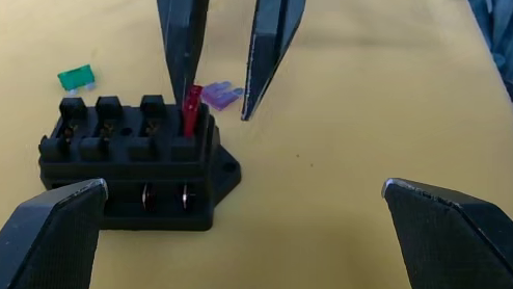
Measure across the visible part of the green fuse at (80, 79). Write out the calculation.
Actual size ~ 1.8 cm
Opposite edges: (62, 85), (93, 75)
Apparent size = sqrt((93 - 62)**2 + (85 - 75)**2) = 33 px
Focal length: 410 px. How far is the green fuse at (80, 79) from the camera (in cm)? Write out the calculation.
Distance = focal length * actual size / apparent size = 410 * 1.8 / 33 = 22.4 cm
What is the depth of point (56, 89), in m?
0.22
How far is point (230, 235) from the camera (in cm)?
14.4
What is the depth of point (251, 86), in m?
0.14
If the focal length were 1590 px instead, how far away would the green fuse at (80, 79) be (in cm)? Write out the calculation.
Distance = focal length * actual size / apparent size = 1590 * 1.8 / 33 = 86.7 cm
